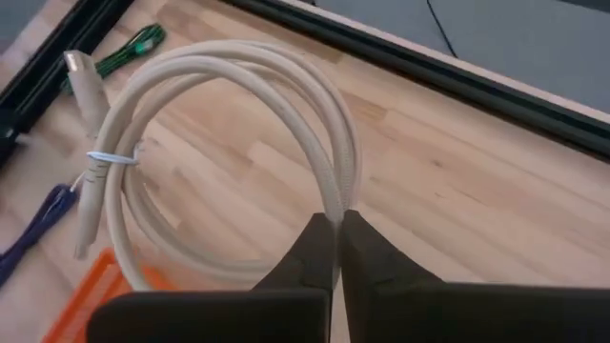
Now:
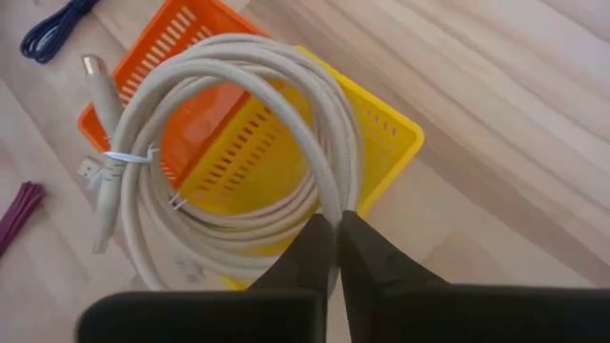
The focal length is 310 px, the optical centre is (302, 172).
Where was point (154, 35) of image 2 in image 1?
[80, 300]
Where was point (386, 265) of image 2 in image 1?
on the gripper
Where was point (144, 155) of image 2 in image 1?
moved
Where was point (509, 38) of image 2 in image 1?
hidden
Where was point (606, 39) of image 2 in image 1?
[466, 263]
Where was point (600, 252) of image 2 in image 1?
out of view
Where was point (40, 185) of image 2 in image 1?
out of view
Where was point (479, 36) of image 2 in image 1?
hidden
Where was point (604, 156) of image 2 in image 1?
out of view
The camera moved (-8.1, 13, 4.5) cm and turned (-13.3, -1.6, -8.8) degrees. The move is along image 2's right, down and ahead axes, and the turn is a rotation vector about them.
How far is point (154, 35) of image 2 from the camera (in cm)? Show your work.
Match in image 1: (80, 300)
Lens distortion: small
With the camera's turn undone = (80, 300) rotated by (13.3, 1.6, 8.8) degrees = (93, 189)
Parallax in y = 189 - 35 = 154 px
Pixels from centre = 189 - 172 = 17 px
Depth = (focal length * move down - pixels from centre * move ahead) / parallax = (310 * 13 - 17 * 4.5) / 154 = (4030 - 76.5) / 154 = 3953.5 / 154 = 25.7 cm
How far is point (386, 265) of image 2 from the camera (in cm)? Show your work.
Match in image 1: it moves with the camera, so can't triangulate
Depth ~ 6.8 cm
